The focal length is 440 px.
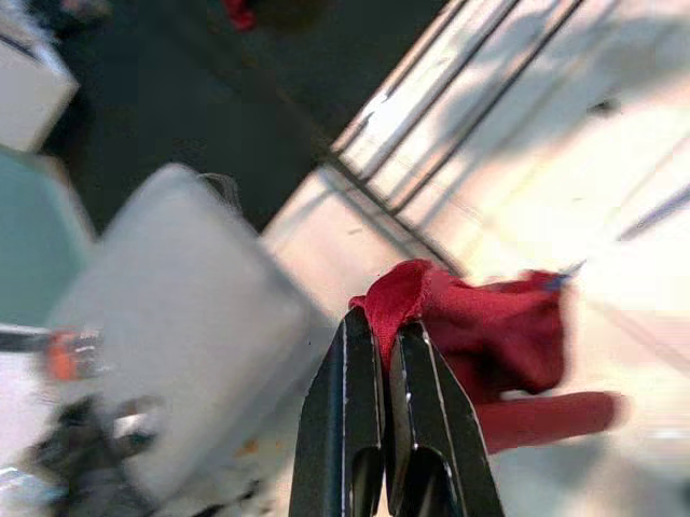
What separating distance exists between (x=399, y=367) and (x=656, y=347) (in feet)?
2.924

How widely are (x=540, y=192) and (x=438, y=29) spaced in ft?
1.761

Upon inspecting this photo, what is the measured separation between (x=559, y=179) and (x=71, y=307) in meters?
1.123

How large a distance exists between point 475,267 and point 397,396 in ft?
3.038

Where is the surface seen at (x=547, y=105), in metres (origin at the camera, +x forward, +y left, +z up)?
(0.987, -0.451, 0.343)

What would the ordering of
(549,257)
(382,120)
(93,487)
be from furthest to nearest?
1. (382,120)
2. (549,257)
3. (93,487)

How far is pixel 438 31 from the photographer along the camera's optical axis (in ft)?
3.775

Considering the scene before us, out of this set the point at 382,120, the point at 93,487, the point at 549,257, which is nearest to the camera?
the point at 93,487

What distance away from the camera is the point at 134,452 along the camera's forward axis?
2.577ft

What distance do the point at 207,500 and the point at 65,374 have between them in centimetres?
40.1

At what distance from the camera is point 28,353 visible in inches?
41.40

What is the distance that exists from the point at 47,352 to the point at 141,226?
363 millimetres

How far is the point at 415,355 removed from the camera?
0.081 meters

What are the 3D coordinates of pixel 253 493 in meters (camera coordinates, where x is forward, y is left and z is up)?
(1.047, 0.226, -0.573)

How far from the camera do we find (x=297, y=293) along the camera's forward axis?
2.516 ft

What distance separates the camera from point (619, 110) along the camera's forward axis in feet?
2.988

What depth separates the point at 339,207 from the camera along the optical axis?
1.183m

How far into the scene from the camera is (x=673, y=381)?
29.53 inches

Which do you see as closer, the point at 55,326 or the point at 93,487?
the point at 93,487

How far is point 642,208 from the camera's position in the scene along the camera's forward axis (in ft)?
2.775

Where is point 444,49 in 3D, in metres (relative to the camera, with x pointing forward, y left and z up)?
(1.128, -0.251, 0.536)
